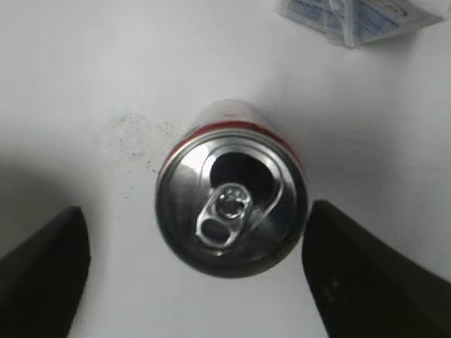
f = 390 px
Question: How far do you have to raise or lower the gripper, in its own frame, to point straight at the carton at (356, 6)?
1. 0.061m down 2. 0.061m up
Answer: 2

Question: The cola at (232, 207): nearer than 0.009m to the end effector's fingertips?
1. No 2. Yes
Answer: 1

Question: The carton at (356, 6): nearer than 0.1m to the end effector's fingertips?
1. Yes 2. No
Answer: 2

